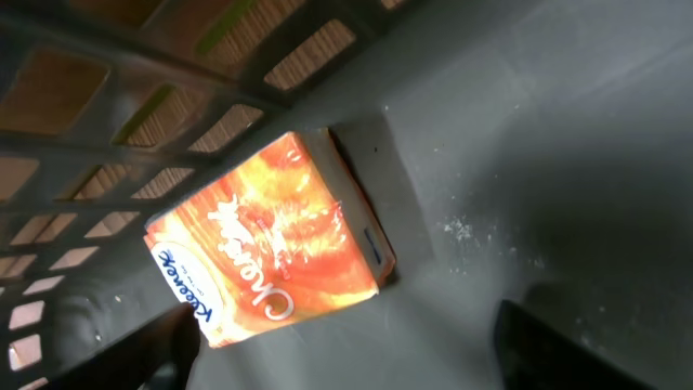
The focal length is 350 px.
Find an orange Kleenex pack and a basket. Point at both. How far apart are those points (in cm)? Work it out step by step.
Orange Kleenex pack: at (266, 238), depth ≈ 9.6 cm
Basket: at (563, 129), depth ≈ 9.4 cm
Difference across the image ≈ 8.6 cm
Depth difference = 9.6 − 9.4 = 0.2 cm
Distance = √(difference across the image² + depth difference²) = √(8.6² + 0.2²) = 8.6 cm
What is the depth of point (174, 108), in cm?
9.1
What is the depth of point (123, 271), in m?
0.183
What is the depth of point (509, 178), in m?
0.101
